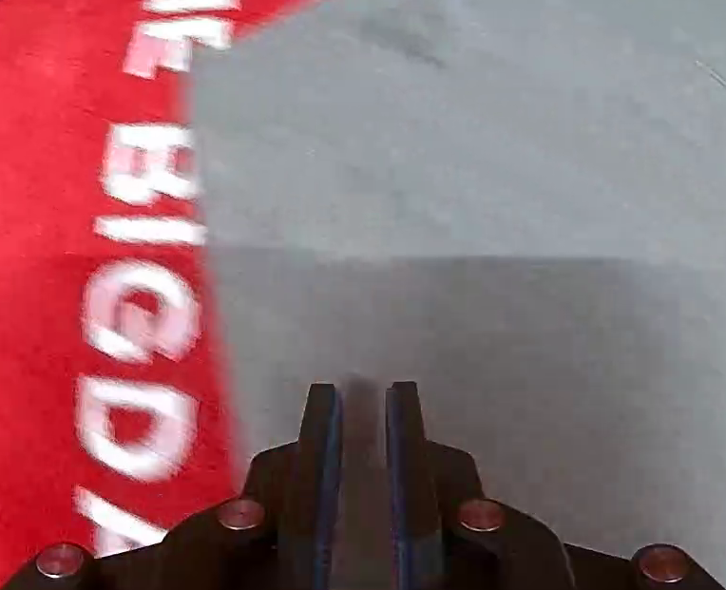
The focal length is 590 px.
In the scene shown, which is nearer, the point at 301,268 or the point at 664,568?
the point at 664,568

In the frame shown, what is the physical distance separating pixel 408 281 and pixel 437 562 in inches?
3.43

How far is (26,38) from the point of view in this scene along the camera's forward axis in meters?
0.209

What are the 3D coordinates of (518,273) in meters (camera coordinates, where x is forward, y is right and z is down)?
(0.155, 0.042, -0.006)

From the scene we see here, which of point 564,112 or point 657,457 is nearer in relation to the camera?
point 657,457

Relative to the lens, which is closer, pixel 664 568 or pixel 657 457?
pixel 664 568

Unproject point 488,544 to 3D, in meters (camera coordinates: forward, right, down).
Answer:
(0.078, 0.018, 0.036)

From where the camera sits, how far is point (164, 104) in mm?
188

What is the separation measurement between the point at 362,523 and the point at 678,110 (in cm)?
16.2

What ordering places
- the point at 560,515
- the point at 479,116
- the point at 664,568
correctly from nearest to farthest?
the point at 664,568 < the point at 560,515 < the point at 479,116

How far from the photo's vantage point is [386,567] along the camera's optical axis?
0.466 ft

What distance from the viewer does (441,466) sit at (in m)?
0.103

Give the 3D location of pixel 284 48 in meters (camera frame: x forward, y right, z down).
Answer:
(0.177, -0.026, -0.080)

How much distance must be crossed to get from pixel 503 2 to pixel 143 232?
14.4 centimetres

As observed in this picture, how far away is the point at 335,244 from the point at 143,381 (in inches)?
2.84

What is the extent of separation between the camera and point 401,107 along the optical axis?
16.9cm

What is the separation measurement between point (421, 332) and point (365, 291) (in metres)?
0.018

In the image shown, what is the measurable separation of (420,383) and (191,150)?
0.095m

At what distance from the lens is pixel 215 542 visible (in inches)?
3.01

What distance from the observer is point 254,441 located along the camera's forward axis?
0.484 ft

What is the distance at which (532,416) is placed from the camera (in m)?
0.145

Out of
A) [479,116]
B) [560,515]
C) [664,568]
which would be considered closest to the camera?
[664,568]

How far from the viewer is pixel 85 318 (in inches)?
6.82
